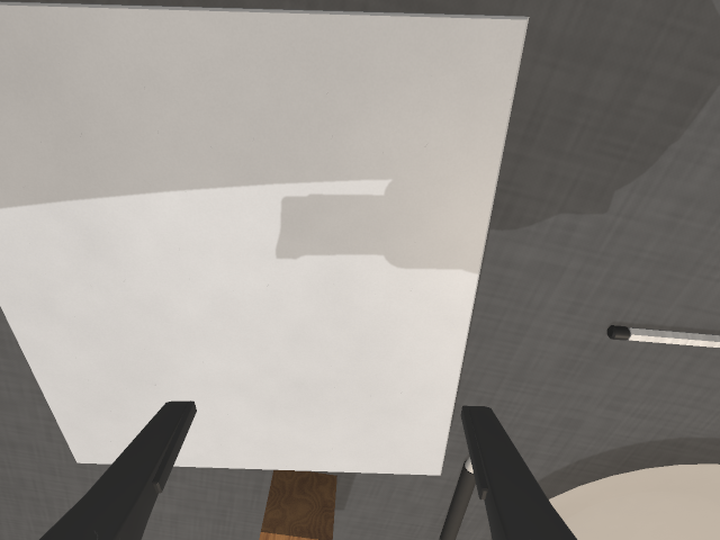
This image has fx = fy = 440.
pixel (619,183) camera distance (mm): 182
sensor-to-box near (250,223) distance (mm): 162
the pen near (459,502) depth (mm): 284
